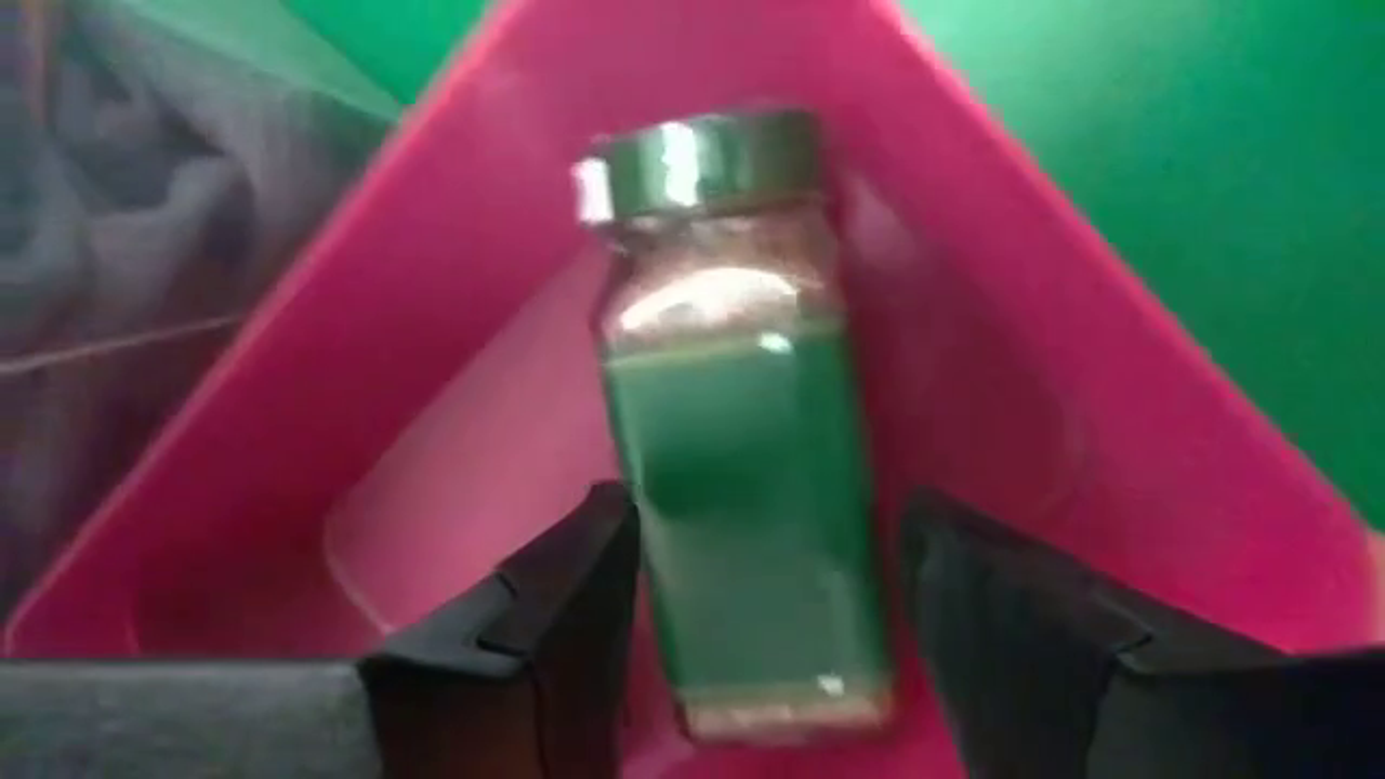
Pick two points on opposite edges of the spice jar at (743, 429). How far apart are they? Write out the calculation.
Actual size: about 3.7 cm
Edge pixels: (619, 449), (858, 411)
Size in the image = sqrt((858 - 619)^2 + (449 - 411)^2) = 242 px
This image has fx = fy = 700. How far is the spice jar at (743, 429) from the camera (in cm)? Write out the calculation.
Depth = focal length * actual size / size in the image = 700 * 3.7 / 242 = 10.7 cm
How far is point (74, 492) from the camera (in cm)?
12.0
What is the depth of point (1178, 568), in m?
0.128
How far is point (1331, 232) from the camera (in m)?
0.130
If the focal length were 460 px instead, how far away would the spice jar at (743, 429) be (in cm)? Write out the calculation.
Depth = focal length * actual size / size in the image = 460 * 3.7 / 242 = 7.0 cm
